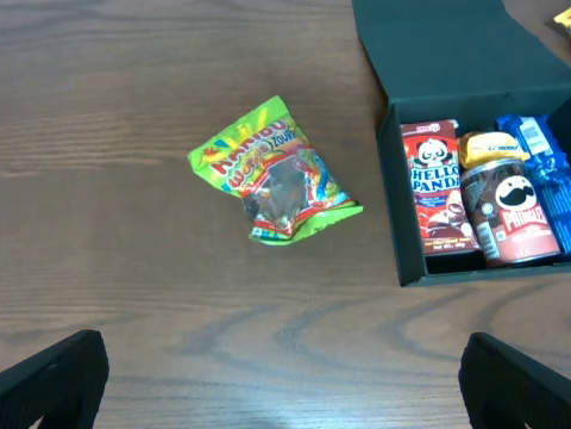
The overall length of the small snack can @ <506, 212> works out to 10.0cm.
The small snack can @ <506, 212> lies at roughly 36.8cm from the camera.
